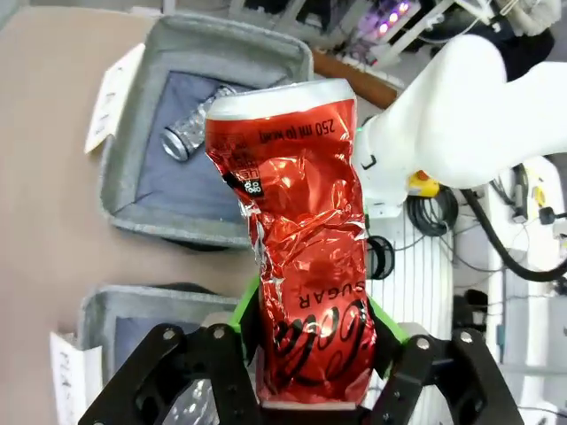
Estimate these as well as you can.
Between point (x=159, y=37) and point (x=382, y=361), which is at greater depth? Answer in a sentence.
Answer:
The farther one is point (x=159, y=37).
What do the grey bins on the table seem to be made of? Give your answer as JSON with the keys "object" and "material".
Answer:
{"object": "grey bins", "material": "fabric"}
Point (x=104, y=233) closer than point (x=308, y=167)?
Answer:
no
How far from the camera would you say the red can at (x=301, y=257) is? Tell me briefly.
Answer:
About 0.108 meters.
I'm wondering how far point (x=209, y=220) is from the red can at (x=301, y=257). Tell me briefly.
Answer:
Estimated: 0.284 meters.
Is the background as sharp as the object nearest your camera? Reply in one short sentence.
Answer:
No, the background looks softer and blurrier than the object up close.
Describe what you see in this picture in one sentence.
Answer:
My black gripper is holding a crumpled red drink can above a table with grey bins holding clear plastic items, with a white robot arm and cables off to the side.
